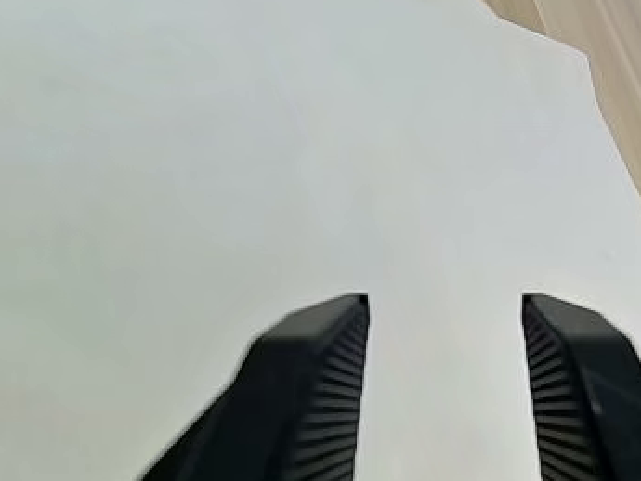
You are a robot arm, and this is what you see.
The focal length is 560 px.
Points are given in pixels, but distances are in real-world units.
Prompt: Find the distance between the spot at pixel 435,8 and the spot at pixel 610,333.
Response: approx. 287 mm

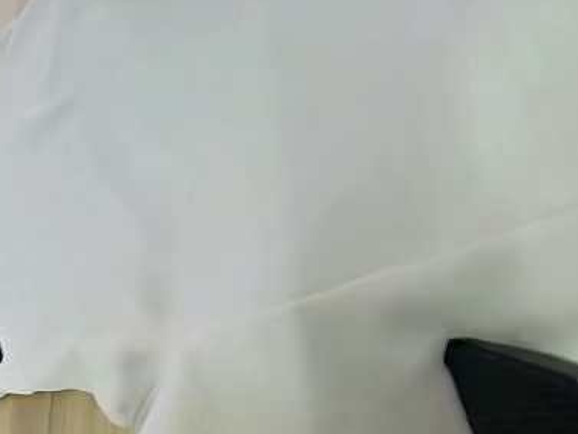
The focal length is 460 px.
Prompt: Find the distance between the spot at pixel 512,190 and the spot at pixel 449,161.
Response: approx. 13 mm

